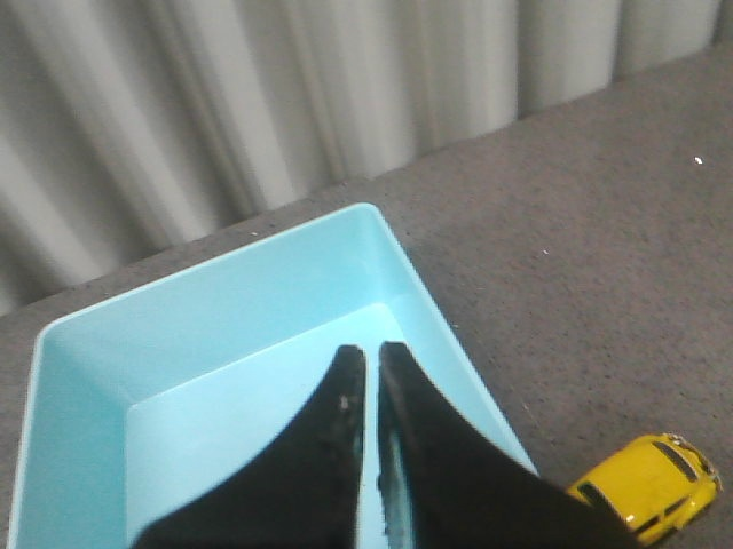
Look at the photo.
Which way should the yellow beetle at 657,480 be pushed to move it toward the middle of the photo, right or left? -> Left
Which way should the gripper move sideways to back away from the yellow beetle at 657,480, right or left, from the camera's view? -> Left
To move the blue box at 164,383 farther from the middle of the picture, which way would it have to go, right or left? -> Left
